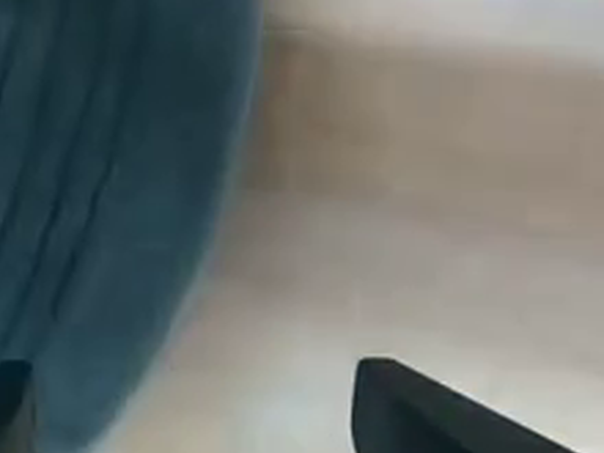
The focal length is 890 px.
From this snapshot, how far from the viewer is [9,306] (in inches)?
6.57

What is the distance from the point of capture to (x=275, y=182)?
14.0cm

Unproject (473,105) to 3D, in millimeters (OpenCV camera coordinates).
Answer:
(22, -16, 126)

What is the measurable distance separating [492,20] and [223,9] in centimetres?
3.8

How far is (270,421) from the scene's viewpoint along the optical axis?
15.7 centimetres

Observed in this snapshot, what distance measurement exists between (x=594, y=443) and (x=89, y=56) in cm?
9.8

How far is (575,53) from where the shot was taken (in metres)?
0.122

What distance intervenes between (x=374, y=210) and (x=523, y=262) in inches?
0.84

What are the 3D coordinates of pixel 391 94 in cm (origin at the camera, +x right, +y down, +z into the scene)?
(1.2, -1.8, 12.8)

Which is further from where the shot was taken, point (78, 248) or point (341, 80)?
point (78, 248)

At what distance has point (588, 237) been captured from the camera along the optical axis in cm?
12.8

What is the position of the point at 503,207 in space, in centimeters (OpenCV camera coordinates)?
(2.7, -0.3, 13.0)

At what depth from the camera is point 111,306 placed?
16.0 centimetres

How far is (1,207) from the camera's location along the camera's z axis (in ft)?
0.521

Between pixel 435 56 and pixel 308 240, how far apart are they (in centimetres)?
3.3

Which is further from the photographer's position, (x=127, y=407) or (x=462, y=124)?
(x=127, y=407)

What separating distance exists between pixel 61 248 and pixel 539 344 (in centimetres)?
8.1

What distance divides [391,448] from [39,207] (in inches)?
3.39

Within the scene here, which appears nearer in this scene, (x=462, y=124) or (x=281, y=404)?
(x=462, y=124)

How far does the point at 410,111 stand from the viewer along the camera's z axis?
0.420 feet

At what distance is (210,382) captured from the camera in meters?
0.158
